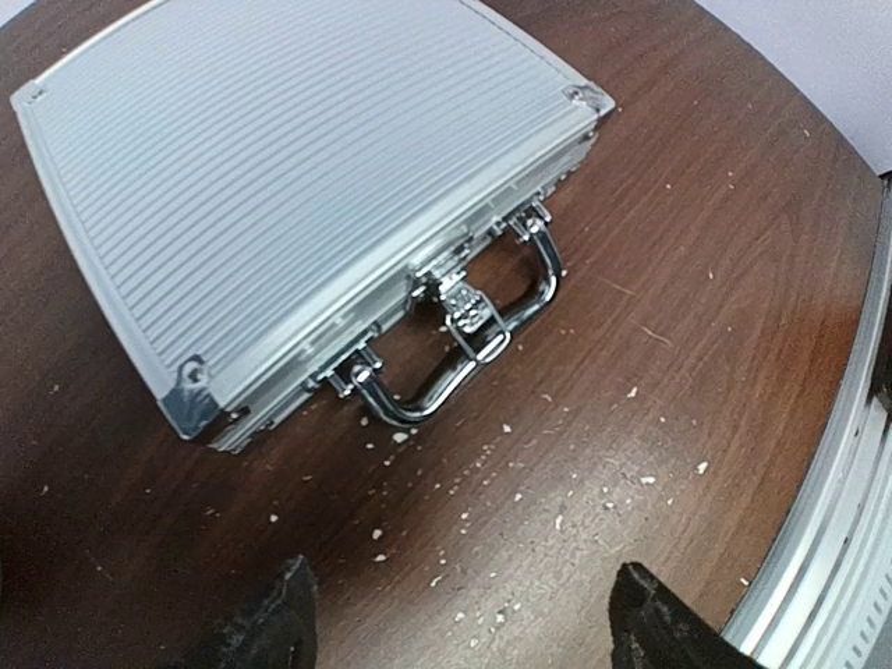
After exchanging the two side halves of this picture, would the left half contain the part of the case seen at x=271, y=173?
no

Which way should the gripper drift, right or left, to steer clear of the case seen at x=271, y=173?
right

